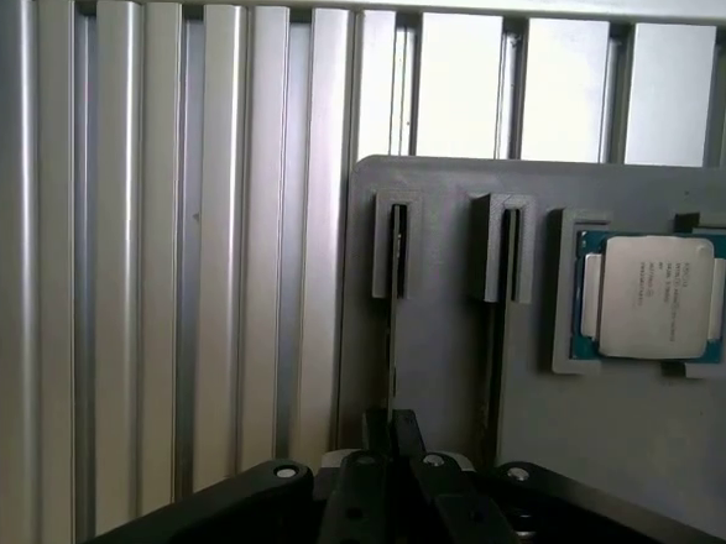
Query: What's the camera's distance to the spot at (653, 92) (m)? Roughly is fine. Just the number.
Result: 0.18
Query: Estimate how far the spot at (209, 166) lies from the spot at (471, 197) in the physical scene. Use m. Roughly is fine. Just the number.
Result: 0.10
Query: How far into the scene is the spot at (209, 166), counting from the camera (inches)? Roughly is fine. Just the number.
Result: 7
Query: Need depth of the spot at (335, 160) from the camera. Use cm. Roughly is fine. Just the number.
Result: 18
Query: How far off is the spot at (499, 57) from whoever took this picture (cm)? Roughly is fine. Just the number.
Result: 18
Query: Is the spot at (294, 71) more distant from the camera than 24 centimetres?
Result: nope
